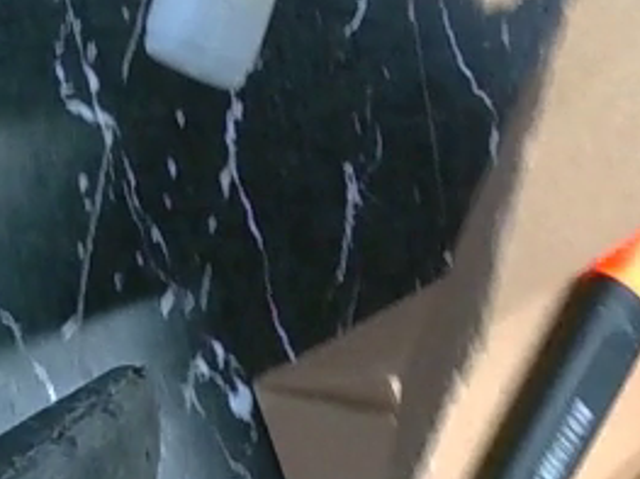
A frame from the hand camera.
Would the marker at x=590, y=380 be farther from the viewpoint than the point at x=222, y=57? yes
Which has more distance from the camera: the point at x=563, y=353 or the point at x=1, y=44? the point at x=563, y=353
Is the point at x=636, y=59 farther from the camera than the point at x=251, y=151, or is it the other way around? the point at x=251, y=151
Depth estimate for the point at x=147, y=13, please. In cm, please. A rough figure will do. 22 cm
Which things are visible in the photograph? A black surface with white veins, brown cardboard, a black and orange object resembling a marker, a whitish object at the top edge, and a dark grey object in the lower left corner are visible.
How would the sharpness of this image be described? Somewhat blurry
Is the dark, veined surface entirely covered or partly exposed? Partly exposed
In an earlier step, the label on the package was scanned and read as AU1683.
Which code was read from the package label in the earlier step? AU1683
